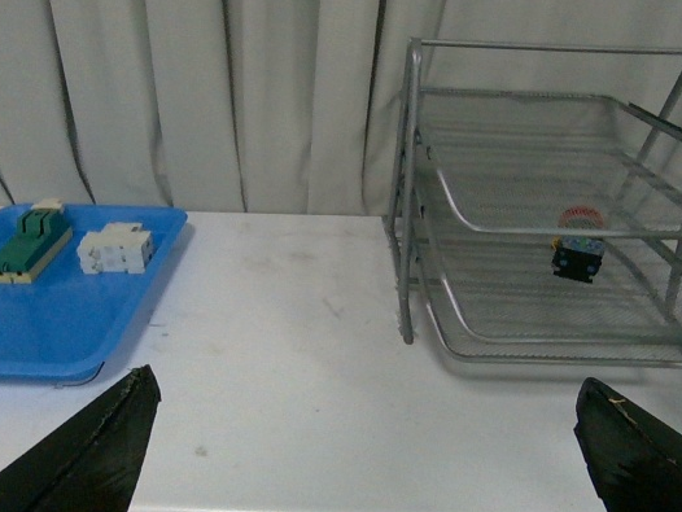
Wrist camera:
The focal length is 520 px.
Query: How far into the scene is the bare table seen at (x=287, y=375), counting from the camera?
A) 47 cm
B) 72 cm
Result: A
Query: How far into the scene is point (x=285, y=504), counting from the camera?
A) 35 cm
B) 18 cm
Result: A
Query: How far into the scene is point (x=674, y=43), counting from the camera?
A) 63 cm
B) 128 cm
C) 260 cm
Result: A
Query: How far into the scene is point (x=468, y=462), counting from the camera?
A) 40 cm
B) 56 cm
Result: A
